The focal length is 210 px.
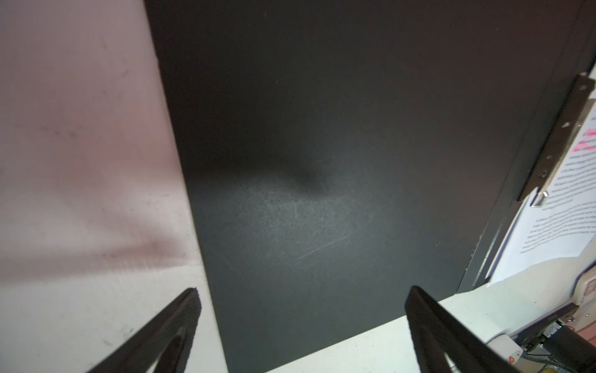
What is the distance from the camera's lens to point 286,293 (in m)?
0.136

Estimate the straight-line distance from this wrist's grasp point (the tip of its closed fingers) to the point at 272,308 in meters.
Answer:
0.052

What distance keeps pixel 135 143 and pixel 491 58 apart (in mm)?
183

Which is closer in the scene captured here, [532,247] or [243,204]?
[243,204]

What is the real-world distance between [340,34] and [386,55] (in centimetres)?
2.5

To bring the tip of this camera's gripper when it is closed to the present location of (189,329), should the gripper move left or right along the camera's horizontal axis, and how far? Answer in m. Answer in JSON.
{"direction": "left", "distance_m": 0.045}

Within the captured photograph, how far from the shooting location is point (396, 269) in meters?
0.168

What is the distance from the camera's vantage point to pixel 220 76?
0.078 meters

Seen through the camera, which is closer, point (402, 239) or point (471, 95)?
point (471, 95)

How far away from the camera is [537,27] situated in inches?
4.75

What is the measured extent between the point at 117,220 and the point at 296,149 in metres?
0.081

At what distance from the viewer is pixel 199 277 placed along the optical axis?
0.110 metres

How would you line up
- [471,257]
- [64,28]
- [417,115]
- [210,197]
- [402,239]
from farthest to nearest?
[471,257] > [402,239] > [417,115] > [210,197] > [64,28]

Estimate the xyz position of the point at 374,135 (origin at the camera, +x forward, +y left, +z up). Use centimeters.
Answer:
(11.1, -4.1, 2.4)

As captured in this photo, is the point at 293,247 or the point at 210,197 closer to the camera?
the point at 210,197

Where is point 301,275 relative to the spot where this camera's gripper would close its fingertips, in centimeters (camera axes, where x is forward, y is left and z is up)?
(3.9, -0.2, -0.4)

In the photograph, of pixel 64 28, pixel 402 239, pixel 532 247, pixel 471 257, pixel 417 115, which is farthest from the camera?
pixel 532 247

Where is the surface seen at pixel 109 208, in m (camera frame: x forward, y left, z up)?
(0.083, 0.076, -0.009)

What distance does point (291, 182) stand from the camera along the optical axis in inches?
4.16

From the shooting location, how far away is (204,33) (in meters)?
0.072

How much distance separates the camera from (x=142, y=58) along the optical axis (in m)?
0.069

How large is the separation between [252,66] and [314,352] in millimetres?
202

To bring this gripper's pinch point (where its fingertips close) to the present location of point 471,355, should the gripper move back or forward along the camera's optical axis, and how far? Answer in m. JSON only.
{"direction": "back", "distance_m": 0.034}

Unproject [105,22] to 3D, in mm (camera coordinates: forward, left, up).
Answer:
(64, 59, 46)

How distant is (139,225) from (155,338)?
4.4 cm

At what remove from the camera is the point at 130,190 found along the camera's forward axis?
8.3 cm

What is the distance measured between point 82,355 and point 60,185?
88 mm
